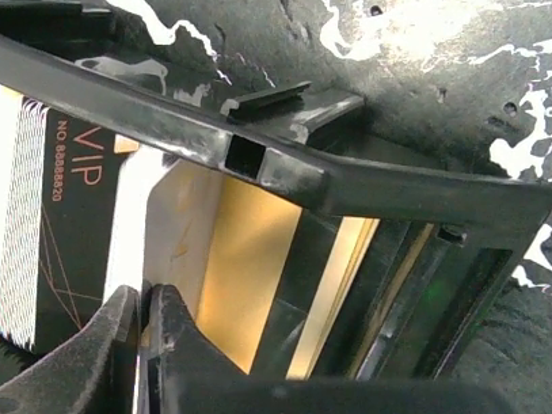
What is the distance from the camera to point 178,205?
0.155m

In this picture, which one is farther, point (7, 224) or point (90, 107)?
point (7, 224)

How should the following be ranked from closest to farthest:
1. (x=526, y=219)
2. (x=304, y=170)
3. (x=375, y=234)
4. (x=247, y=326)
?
(x=304, y=170), (x=526, y=219), (x=375, y=234), (x=247, y=326)

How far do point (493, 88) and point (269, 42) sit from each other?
2.52 inches

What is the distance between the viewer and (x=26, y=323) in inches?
6.92

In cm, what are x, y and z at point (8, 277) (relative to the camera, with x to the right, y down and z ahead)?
(-8.5, 2.2, 17.5)

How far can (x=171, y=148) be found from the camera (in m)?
0.120

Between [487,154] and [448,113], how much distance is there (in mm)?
15

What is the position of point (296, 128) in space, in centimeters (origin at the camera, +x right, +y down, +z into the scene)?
(0.4, -1.7, 13.1)

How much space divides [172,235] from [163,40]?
0.246 feet

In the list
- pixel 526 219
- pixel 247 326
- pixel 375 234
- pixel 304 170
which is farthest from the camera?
pixel 247 326

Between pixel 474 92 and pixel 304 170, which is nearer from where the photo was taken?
pixel 304 170

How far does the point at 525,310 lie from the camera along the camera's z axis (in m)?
0.181

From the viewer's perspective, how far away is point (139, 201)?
0.141 meters

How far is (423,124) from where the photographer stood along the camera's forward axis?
176 millimetres

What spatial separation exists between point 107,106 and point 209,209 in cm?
5.8

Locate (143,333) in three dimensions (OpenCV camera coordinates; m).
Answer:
(-0.031, 0.030, 0.135)

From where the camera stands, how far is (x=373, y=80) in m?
0.177

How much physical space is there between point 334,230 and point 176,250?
45mm

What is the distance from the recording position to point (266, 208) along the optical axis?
0.178 meters

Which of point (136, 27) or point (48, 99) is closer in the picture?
point (48, 99)

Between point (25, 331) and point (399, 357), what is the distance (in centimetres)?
11.3

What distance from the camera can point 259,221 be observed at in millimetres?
179
